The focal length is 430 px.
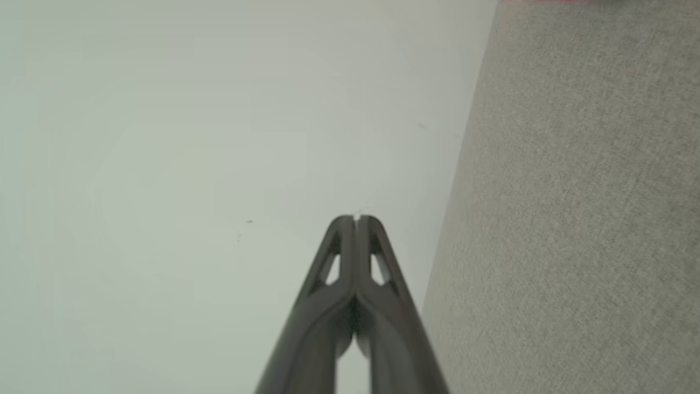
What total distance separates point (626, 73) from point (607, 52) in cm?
2.0

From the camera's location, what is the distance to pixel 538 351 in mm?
237

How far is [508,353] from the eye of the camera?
0.895 ft

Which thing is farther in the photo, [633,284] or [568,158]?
[568,158]

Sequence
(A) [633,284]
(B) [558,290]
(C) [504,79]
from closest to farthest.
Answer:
1. (A) [633,284]
2. (B) [558,290]
3. (C) [504,79]

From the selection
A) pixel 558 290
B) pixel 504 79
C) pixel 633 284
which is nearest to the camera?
pixel 633 284

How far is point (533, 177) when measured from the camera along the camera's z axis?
26.3 cm

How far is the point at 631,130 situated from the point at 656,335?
0.277 feet

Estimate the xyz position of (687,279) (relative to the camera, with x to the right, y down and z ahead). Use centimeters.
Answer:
(11.9, 2.9, 14.6)

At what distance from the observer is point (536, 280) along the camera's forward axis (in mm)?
246

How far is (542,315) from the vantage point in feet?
0.778

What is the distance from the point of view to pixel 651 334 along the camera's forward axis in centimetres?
15.9

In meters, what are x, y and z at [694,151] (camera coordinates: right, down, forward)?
(0.123, -0.016, 0.148)

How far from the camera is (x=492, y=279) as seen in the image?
309 mm

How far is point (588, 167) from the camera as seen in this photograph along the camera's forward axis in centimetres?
20.7

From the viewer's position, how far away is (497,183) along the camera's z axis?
12.61 inches

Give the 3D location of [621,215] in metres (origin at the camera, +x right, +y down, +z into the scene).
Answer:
(0.116, 0.008, 0.180)

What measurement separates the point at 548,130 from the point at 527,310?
0.353 feet

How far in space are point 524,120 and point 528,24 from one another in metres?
0.069

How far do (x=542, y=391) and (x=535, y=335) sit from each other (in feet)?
0.097

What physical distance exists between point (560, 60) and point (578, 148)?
0.193 ft
